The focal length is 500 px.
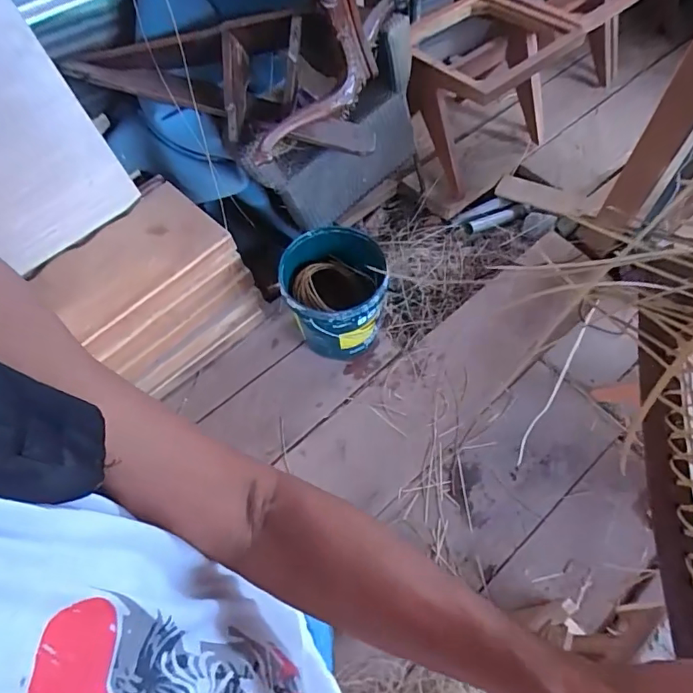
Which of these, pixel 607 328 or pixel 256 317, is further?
pixel 256 317

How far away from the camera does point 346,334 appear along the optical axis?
4.770 feet

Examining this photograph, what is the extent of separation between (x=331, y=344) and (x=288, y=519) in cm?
117.5

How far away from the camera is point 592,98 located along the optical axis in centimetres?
211.0

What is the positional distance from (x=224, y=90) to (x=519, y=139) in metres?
1.189

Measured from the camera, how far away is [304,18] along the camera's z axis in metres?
1.381

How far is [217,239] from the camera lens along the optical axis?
1513mm

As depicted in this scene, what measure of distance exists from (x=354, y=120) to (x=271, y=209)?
0.415m

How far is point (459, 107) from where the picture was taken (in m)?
2.234

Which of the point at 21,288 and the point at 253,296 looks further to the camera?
the point at 253,296

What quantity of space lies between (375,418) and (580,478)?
579mm

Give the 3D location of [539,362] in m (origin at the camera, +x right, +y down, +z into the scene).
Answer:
(0.574, 0.046, 1.500)

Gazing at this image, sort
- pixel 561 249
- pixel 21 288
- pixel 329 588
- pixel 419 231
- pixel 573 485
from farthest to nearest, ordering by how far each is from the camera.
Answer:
pixel 419 231, pixel 561 249, pixel 573 485, pixel 329 588, pixel 21 288

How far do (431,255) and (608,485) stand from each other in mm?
962

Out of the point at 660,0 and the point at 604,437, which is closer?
the point at 604,437

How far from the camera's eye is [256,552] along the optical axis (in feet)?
1.134

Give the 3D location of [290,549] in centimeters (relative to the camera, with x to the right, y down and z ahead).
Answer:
(-3.7, 13.7, 33.9)

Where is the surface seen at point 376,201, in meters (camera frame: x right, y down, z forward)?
(0.117, -0.560, 1.945)

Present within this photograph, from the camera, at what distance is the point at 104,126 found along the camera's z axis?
5.447 ft

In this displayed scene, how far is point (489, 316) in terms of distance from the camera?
166.7cm

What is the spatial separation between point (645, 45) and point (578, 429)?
1.944m

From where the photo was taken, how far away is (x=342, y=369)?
1599 millimetres

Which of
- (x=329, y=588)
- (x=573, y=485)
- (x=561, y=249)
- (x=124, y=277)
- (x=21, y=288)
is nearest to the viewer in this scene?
(x=21, y=288)
